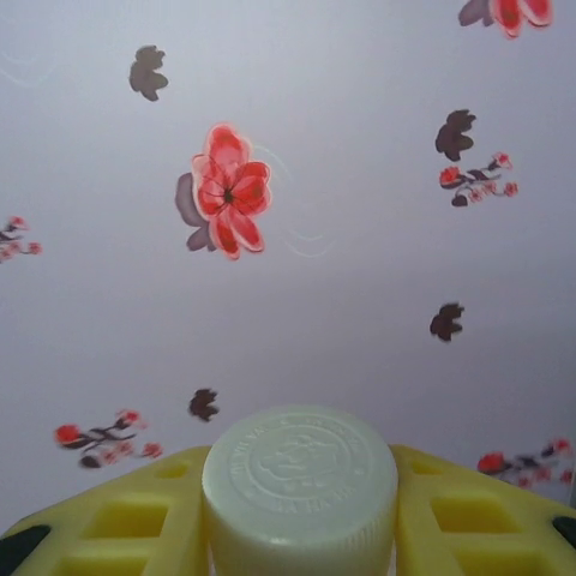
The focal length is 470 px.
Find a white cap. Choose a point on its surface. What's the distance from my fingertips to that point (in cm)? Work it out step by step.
Where the fingertips would meet: pixel (300, 471), depth ≈ 9.3 cm
White cap: pixel (300, 479), depth ≈ 7.5 cm
Forward = object depth - fingertip depth = 7.5 - 9.3 = -1.8 cm
Right of the fingertips ≈ 0.0 cm
Down from the fingertips ≈ -0.6 cm
Distance = √(forward² + right² + down²) = √((-1.8)² + 0.0² + (-0.6)²) = 1.9 cm
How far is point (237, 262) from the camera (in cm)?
44.9
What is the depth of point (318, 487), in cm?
7.2
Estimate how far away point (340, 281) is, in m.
0.453
